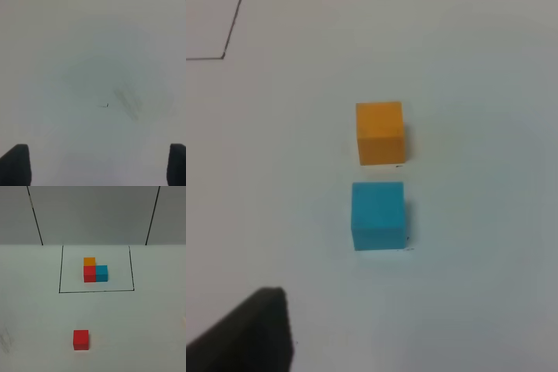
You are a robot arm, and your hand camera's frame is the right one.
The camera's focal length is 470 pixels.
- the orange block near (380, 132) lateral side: left
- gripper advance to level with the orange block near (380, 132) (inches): 12
